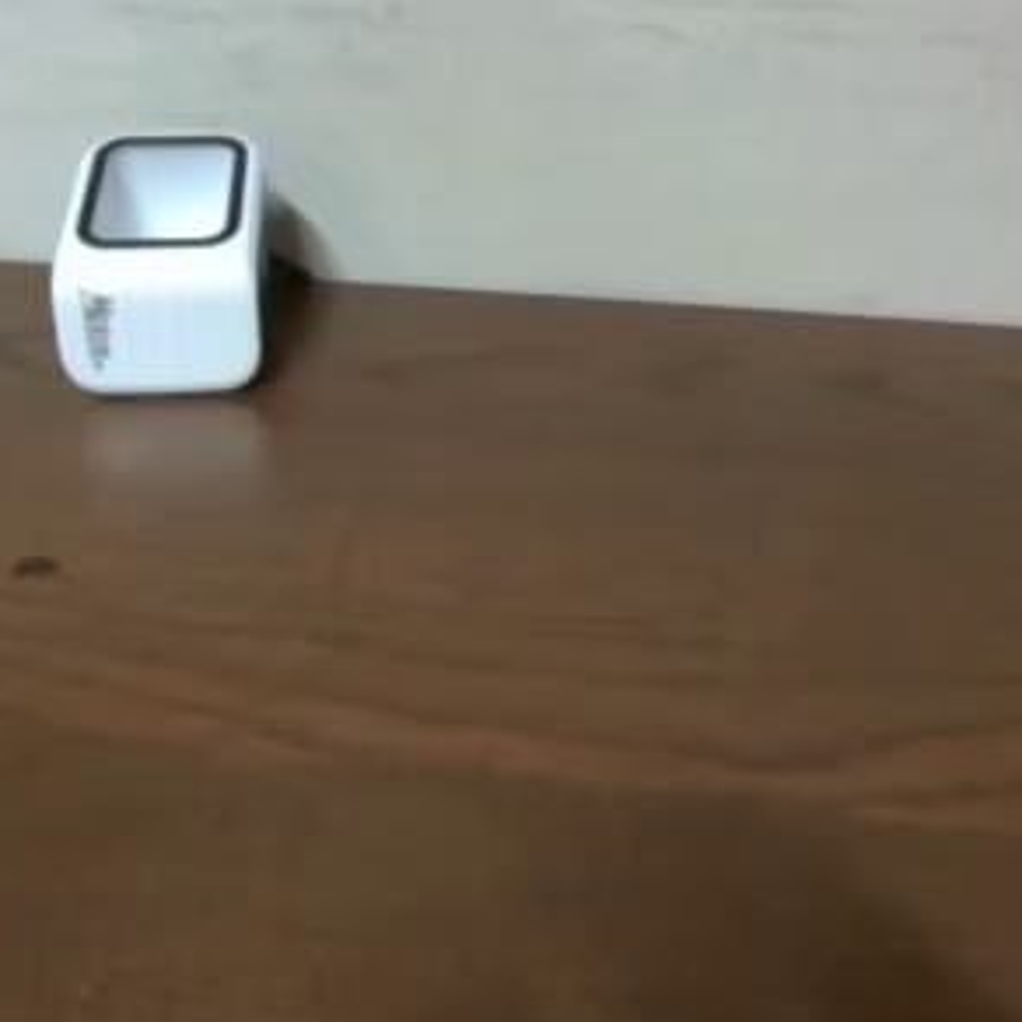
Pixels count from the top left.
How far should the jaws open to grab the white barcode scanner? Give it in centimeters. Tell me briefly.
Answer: Around 8.6cm, I'd say.
